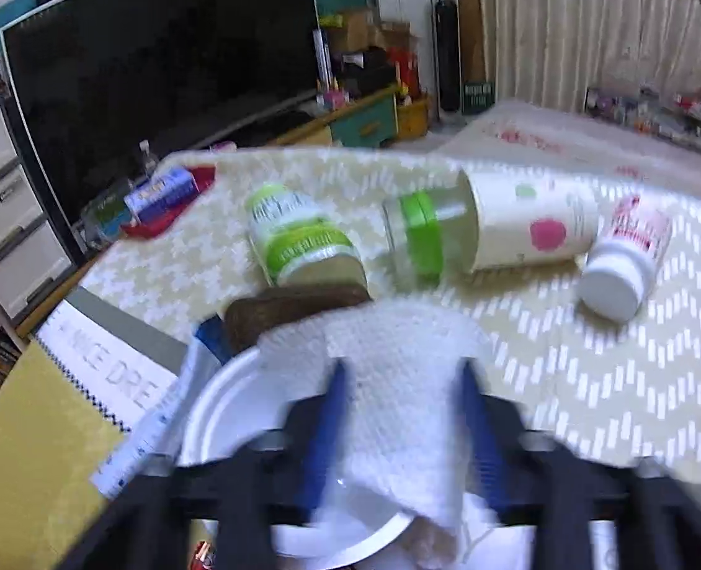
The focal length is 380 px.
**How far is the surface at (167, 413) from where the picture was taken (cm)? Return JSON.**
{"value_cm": 17.1}

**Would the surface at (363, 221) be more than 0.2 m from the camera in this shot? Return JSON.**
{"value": true}

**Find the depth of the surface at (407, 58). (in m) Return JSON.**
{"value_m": 1.934}

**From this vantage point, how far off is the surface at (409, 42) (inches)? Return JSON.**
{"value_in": 75.4}

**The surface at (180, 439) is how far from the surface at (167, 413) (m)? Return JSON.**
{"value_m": 0.017}

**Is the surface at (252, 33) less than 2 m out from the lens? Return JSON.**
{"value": true}

